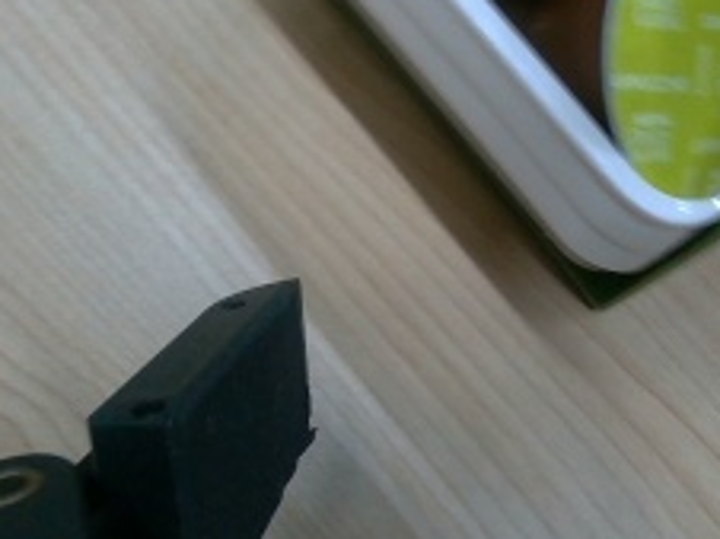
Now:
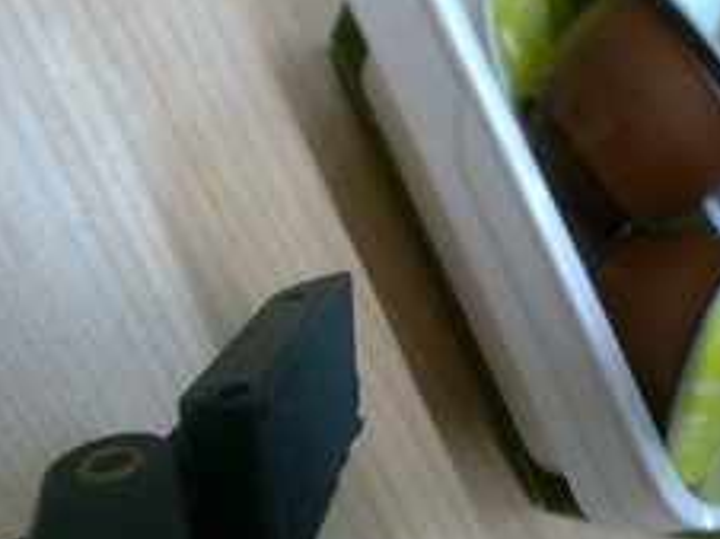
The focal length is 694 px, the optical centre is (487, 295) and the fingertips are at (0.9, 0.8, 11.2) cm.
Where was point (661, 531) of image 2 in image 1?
[669, 247]
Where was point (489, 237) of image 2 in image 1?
[414, 25]
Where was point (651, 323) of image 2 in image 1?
[578, 38]
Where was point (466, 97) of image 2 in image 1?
out of view
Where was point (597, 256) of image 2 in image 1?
[533, 16]
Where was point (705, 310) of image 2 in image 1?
out of view
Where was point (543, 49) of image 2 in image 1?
out of view
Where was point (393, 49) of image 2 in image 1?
out of view
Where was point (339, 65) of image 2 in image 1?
out of view
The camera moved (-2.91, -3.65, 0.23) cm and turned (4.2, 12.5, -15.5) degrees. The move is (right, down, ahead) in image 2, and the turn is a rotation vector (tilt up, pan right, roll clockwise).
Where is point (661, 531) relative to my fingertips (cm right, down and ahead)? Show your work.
Match in image 1: (669, 247)
Lens distortion: small
Without the rotation = (669, 247) rotated by (-4.2, -12.5, 15.5) degrees = (514, 327)
Shift in y = 327 − 531 = -204 px
Pixels from centre = 327 − 295 = 32 px
Depth = (focal length × move down − pixels from centre × move ahead) ÷ shift = (694 × (-3.65) − 32 × 0.23) ÷ (-204) = (-2533.1 − 7.36) ÷ (-204) = -2540.46 ÷ (-204) = 12.5 cm
Right of the camera = (x − centre x) × depth ÷ focal length = (661 − 487) × 12.5 ÷ 694 = 3.1 cm
Down from the camera = (y − centre y) × depth ÷ focal length = (531 − 295) × 12.5 ÷ 694 = 4.3 cm
From the fingertips = (right, down, depth) − fingertips = (3.1, 4.3, 12.5) − (0.9, 0.8, 11.2) = (2.2, 3.5, 1.3) cm
If I closed now, would that point be between the fingertips? no
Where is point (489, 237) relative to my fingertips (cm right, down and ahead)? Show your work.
Match in image 1: (414, 25)
Lens distortion: small
Without the rotation = (414, 25) rotated by (-4.2, -12.5, 15.5) degrees = (331, 43)
Shift in y = 43 − 237 = -194 px
Pixels from centre = 43 − 295 = -252 px
Depth = (focal length × move down − pixels from centre × move ahead) ÷ shift = (694 × (-3.65) − (-252) × 0.23) ÷ (-194) = (-2533.1 − (-57.96)) ÷ (-194) = -2475.14 ÷ (-194) = 12.8 cm
Right of the camera = (x − centre x) × depth ÷ focal length = (489 − 487) × 12.8 ÷ 694 = 0.0 cm
Down from the camera = (y − centre y) × depth ÷ focal length = (237 − 295) × 12.8 ÷ 694 = -1.1 cm
From the fingertips = (right, down, depth) − fingertips = (0.0, -1.1, 12.8) − (0.9, 0.8, 11.2) = (-0.9, -1.9, 1.6) cm
If I closed now, would that point be between the fingertips? no
